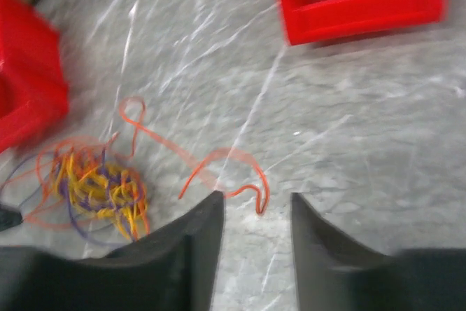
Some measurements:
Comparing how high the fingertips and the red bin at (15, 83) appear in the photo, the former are lower.
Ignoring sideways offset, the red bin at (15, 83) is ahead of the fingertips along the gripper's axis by 6.8 inches.
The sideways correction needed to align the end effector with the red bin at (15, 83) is 9.9 inches to the left.
